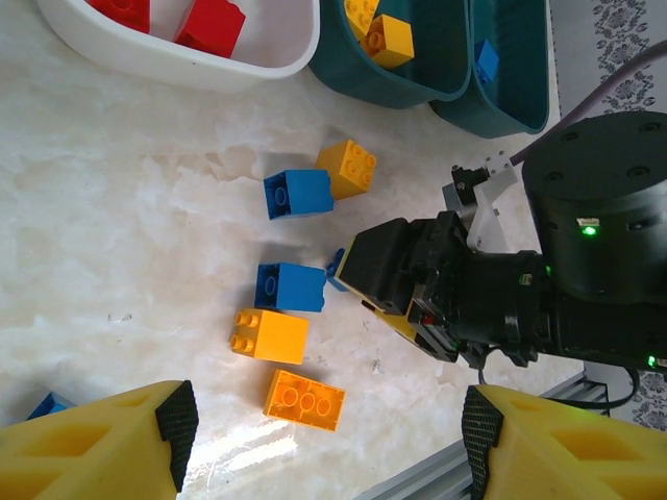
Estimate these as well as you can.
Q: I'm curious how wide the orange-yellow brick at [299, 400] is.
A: 1.2 inches
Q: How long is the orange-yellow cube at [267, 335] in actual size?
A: 1.9 inches
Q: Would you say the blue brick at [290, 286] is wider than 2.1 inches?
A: Nope
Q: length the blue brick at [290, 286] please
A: 1.9 inches
